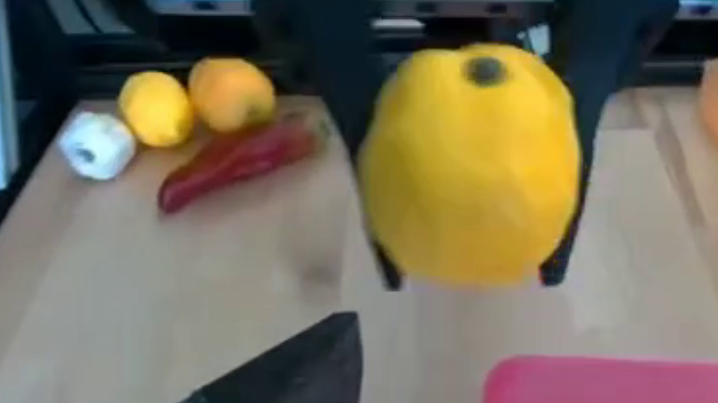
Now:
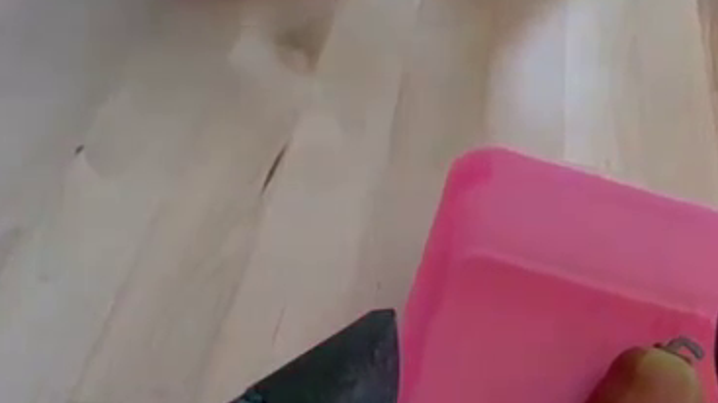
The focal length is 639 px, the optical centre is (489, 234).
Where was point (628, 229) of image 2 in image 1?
[651, 393]
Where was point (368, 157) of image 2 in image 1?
[407, 369]
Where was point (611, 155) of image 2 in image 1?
[617, 310]
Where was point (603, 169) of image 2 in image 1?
[614, 325]
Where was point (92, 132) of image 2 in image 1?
out of view
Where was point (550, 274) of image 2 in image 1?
out of view
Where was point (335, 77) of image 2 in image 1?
[361, 299]
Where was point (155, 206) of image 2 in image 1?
out of view
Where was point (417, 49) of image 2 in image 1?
hidden
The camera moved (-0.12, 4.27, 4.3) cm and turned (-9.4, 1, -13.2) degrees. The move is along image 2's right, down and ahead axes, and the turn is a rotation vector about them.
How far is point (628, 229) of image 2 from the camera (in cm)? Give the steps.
In image 1: (651, 393)
Lens distortion: small
With the camera's turn undone = (651, 393) rotated by (9.4, -1, 13.2) degrees = (607, 316)
Shift in y = 316 − 229 = 87 px
Pixels from centre = 316 − 234 = 82 px
Depth = (focal length × move down − pixels from centre × move ahead) / shift = (639 × 4.27 − 82 × 4.3) / 87 = (2728.53 − 352.6) / 87 = 2375.93 / 87 = 27.3 cm
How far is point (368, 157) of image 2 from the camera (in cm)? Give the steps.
In image 1: (407, 369)
Lens distortion: small
With the camera's turn undone = (407, 369) rotated by (9.4, -1, 13.2) degrees = (381, 240)
Shift in y = 240 − 157 = 83 px
Pixels from centre = 240 − 234 = 6 px
Depth = (focal length × move down − pixels from centre × move ahead) / shift = (639 × 4.27 − 6 × 4.3) / 83 = (2728.53 − 25.8) / 83 = 2702.73 / 83 = 32.6 cm
